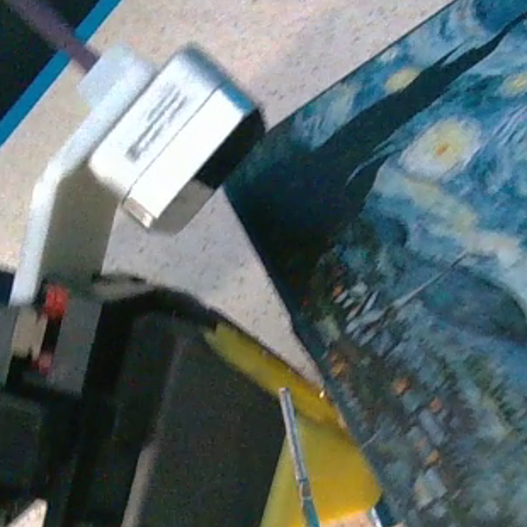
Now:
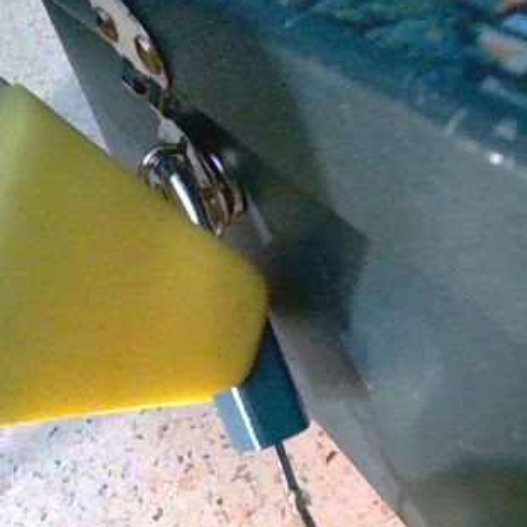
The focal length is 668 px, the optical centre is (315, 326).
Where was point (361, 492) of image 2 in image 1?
hidden
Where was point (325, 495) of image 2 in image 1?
hidden
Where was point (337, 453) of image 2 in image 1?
hidden
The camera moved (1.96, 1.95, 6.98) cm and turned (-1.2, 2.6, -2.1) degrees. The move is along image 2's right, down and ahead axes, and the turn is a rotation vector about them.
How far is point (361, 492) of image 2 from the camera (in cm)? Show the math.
In image 1: hidden, so can't triangulate
Depth by eye ~ 15.5 cm
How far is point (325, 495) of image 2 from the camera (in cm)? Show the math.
In image 1: hidden, so can't triangulate
Depth by eye ~ 16.0 cm
